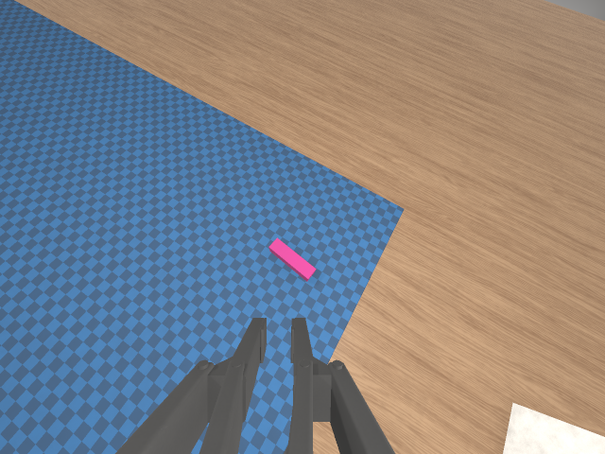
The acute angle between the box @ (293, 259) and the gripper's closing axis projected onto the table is 38°.
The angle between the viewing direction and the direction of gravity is 22°.
